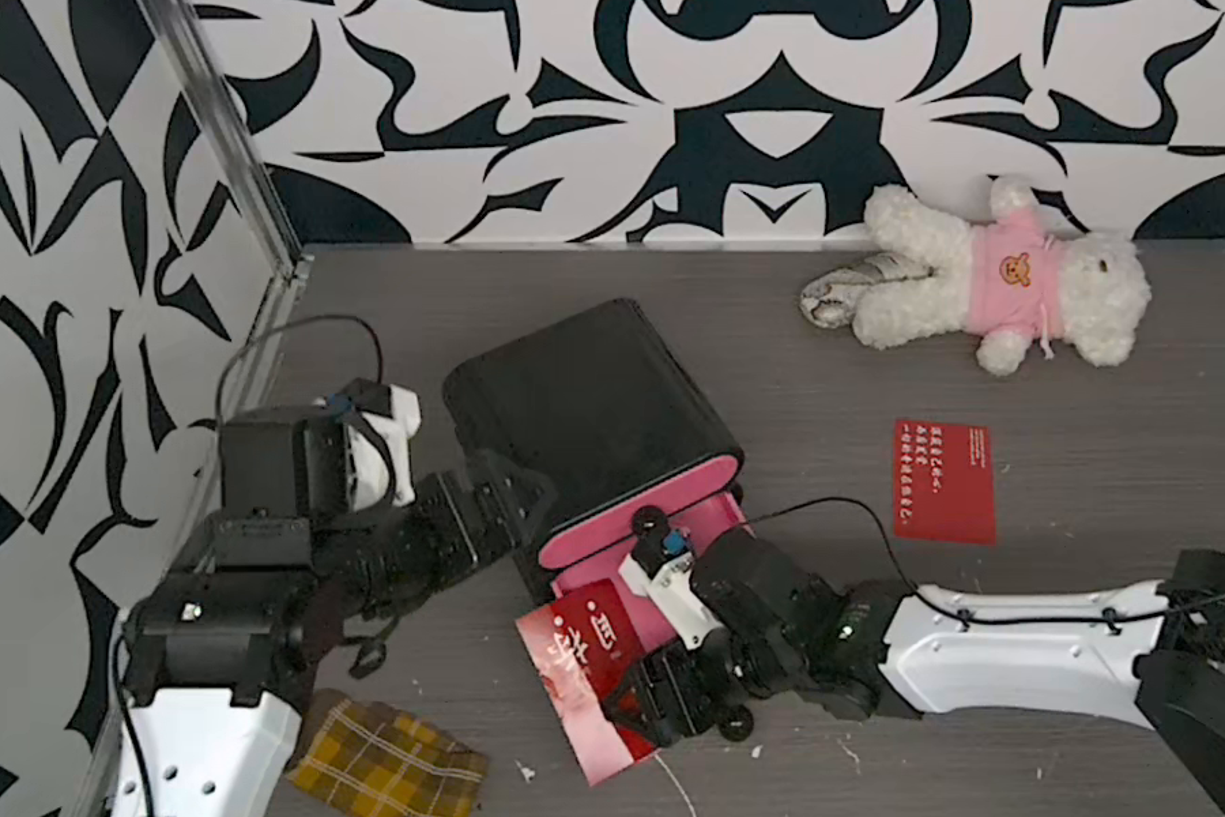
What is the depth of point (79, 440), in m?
0.897
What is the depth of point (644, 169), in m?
1.187
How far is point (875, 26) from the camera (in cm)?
104.9
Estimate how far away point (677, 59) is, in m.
1.077
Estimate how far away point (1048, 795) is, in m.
0.849
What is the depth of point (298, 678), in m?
0.503
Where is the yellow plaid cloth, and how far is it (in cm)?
(422, 783), 83.0 cm
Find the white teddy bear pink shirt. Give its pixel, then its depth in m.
(1024, 279), 1.093 m
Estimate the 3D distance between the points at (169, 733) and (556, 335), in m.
0.495
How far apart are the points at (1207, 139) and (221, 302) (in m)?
1.111
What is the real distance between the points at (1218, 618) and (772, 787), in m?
0.446
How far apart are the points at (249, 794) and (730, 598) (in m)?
0.309
